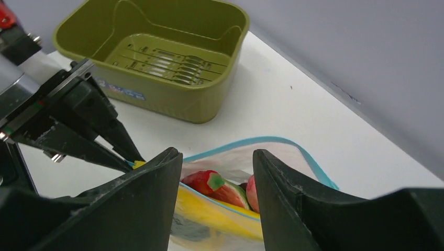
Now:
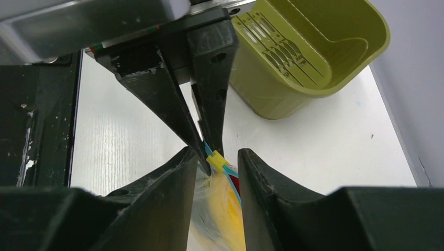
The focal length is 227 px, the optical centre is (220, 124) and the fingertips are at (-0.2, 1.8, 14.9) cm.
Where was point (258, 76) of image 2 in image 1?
[170, 95]
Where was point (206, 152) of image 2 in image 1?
[131, 166]
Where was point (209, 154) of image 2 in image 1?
[132, 165]
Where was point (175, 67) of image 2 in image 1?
[71, 122]
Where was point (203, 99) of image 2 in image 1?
[103, 132]
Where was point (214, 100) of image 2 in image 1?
[111, 129]
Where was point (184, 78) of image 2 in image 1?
[86, 126]
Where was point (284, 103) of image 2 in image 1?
[202, 103]
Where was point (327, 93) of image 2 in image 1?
[227, 74]
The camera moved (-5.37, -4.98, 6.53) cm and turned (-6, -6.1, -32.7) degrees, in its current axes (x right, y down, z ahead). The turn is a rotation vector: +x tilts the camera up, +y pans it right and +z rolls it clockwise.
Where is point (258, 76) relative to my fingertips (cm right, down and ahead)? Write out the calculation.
Same point in image 1: (170, 95)
Lens distortion: small
Without the rotation = (170, 95) rotated by (6, 6.1, 32.7) degrees = (223, 56)
Disparity in x = 223 - 258 = -35 px
Pixels from centre = 223 - 220 = 3 px
Depth = (focal length * move right - pixels from centre * move ahead) / disparity = (227 * (-5.37) - 3 * 6.53) / (-35) = (-1218.99 - 19.59) / (-35) = -1238.58 / (-35) = 35.4 cm
Right of the camera = (x - centre x) * depth / focal length = (258 - 220) * 35.4 / 227 = 5.9 cm
Down from the camera = (y - centre y) * depth / focal length = (76 - 124) * 35.4 / 227 = -7.5 cm
Offset = (right, down, depth) - fingertips = (5.9, -7.5, 35.4) - (-0.2, 1.8, 14.9) = (6.1, -9.3, 20.5) cm
Is that point where the fingertips would close? no
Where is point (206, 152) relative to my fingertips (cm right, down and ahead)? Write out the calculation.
Same point in image 1: (131, 166)
Lens distortion: small
Without the rotation = (131, 166) rotated by (6, 6.1, 32.7) degrees = (155, 96)
Disparity in y = 96 - 152 = -56 px
Pixels from centre = 96 - 124 = -28 px
Depth = (focal length * move down - pixels from centre * move ahead) / disparity = (227 * (-4.98) - (-28) * 6.53) / (-56) = (-1130.46 - (-182.84)) / (-56) = -947.62 / (-56) = 16.9 cm
Right of the camera = (x - centre x) * depth / focal length = (206 - 220) * 16.9 / 227 = -1.0 cm
Down from the camera = (y - centre y) * depth / focal length = (152 - 124) * 16.9 / 227 = 2.1 cm
Offset = (right, down, depth) - fingertips = (-1.0, 2.1, 16.9) - (-0.2, 1.8, 14.9) = (-0.8, 0.3, 2.0) cm
Is that point where the fingertips would close? maybe
